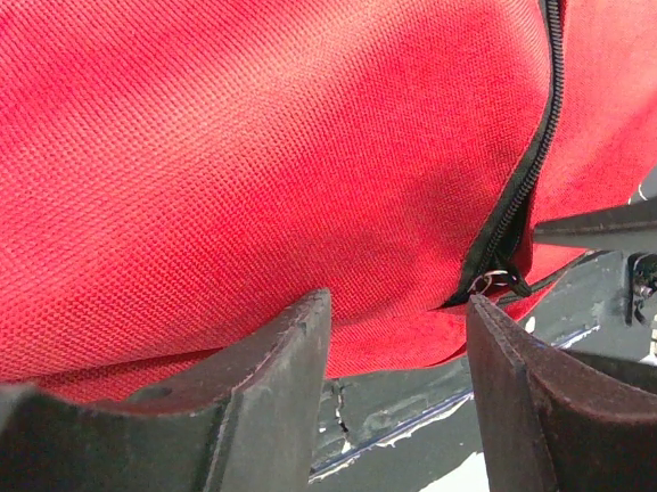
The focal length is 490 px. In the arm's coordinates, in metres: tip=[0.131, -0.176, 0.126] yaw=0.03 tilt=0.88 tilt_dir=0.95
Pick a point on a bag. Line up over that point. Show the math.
Bag: pixel (232, 138)
Where the gripper would land: (378, 296)
Offset right in the image ≈ -0.048 m
Offset up in the image ≈ 0.049 m
Image right, in the arm's axes = (cos(yaw), sin(yaw)) = (cos(0.03), sin(0.03)) = (1.000, 0.030)
Image up, in the arm's axes = (-sin(yaw), cos(yaw)) = (-0.030, 1.000)
Move = offset right × image right + offset up × image up = -0.048 × (1.000, 0.030) + 0.049 × (-0.030, 1.000) = (-0.049, 0.048) m
Goal = tip + move = (0.131, -0.176) + (-0.049, 0.048) = (0.082, -0.128) m
Length of the move = √((-0.049)² + 0.048²) = 0.069 m
Lined up before the move (within 0.02 m)? 0.069 ≥ 0.02, so no
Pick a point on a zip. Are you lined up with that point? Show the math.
Zip: pixel (501, 246)
Where the gripper would land: (378, 296)
Offset right in the image ≈ 0.047 m
Offset up in the image ≈ 0.012 m
Image right, in the arm's axes = (cos(yaw), sin(yaw)) = (cos(0.03), sin(0.03)) = (1.000, 0.030)
Image up, in the arm's axes = (-sin(yaw), cos(yaw)) = (-0.030, 1.000)
Move = offset right × image right + offset up × image up = 0.047 × (1.000, 0.030) + 0.012 × (-0.030, 1.000) = (0.047, 0.013) m
Goal = tip + move = (0.131, -0.176) + (0.047, 0.013) = (0.178, -0.163) m
Length of the move = √(0.047² + 0.013²) = 0.049 m
Lined up (within 0.02 m)? 0.049 ≥ 0.02, so no
